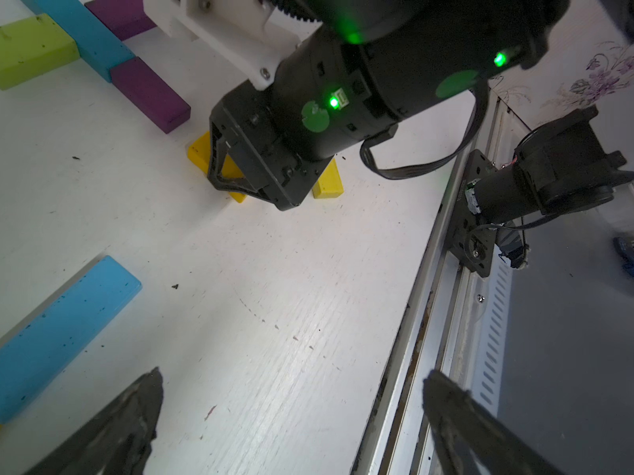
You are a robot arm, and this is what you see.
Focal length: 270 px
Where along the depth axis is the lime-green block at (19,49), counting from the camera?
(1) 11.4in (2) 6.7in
2
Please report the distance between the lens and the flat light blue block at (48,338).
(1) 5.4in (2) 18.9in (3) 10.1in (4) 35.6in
1
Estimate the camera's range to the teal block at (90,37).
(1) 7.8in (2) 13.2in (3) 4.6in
1
